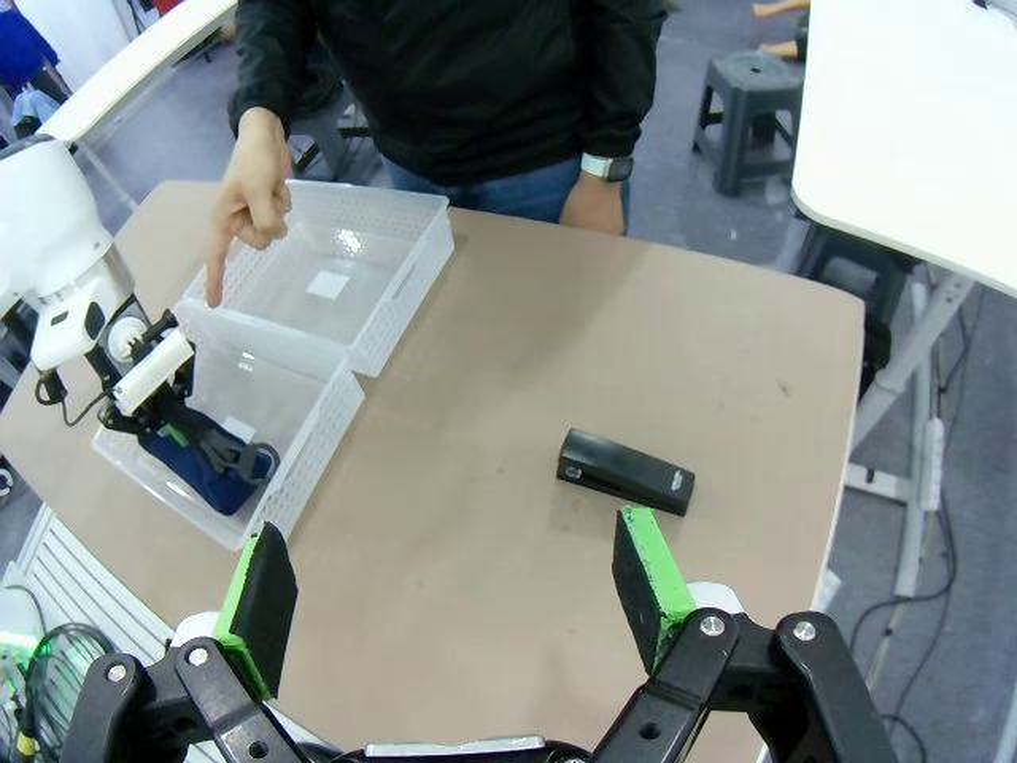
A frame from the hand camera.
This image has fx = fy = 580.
Query: If someone slid the small white label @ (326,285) over to the black stapler, would it travel up or down in the frame?
Result: Down.
Query: To get to the small white label, which way along the depth axis does the black stapler move, closer to the camera or farther from it?
Result: Farther.
Query: In terms of the image's left and right, which way does the small white label go to reach the black stapler?
Result: Right.
